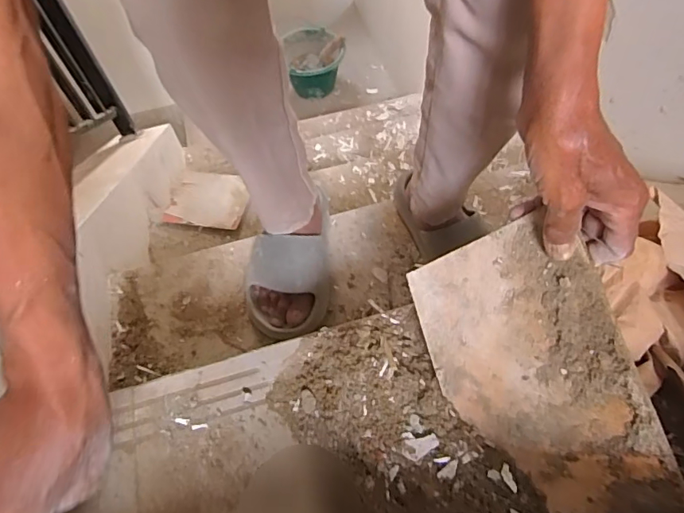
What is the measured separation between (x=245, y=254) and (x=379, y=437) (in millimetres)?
432

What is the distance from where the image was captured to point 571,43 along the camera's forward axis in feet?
0.918

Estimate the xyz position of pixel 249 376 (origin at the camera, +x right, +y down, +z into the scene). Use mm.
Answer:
(-89, 117, 477)

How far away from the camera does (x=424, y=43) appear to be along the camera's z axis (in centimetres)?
179.2

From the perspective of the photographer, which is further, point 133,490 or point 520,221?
point 133,490

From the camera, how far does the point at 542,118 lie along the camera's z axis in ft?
0.973

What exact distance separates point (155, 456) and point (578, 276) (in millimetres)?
393

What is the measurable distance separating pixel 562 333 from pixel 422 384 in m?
0.130

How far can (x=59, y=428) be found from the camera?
0.294 meters

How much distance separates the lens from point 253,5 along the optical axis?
1.304 feet

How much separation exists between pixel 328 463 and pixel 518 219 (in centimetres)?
26.6

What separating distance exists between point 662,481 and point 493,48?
338 millimetres

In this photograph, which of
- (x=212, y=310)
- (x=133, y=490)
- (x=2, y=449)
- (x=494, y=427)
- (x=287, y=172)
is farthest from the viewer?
(x=212, y=310)

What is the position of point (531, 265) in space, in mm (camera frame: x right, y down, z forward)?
(152, 7, 379)

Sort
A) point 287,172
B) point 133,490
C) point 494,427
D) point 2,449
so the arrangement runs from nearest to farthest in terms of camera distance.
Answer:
point 2,449 → point 494,427 → point 133,490 → point 287,172

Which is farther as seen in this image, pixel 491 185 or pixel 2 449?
pixel 491 185

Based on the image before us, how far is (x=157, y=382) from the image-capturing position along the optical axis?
19.03 inches

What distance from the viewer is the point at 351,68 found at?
77.17 inches

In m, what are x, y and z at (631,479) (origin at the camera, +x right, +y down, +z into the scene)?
(0.198, 0.152, 0.316)

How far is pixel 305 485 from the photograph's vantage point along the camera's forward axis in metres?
0.421

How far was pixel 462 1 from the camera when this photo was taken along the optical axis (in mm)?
377

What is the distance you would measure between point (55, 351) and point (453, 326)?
0.293 metres

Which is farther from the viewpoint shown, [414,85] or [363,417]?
[414,85]
